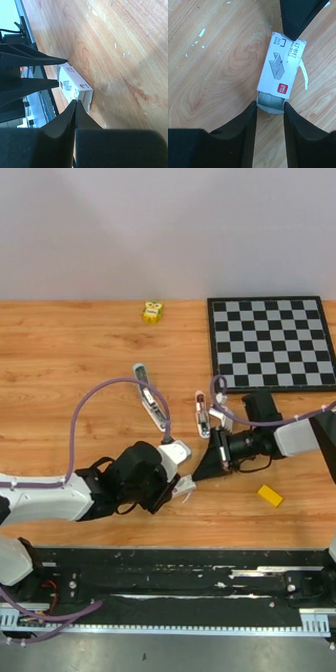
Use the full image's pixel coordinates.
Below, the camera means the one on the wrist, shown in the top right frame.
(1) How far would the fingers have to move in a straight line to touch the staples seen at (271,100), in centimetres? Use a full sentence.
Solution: The staples seen at (271,100) lies roughly 1.0 cm from the fingertips.
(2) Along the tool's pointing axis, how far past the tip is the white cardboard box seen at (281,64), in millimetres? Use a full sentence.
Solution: Along the tool axis, the white cardboard box seen at (281,64) sits beyond the tool tip by 19 mm.
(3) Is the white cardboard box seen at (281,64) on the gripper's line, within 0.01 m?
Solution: No.
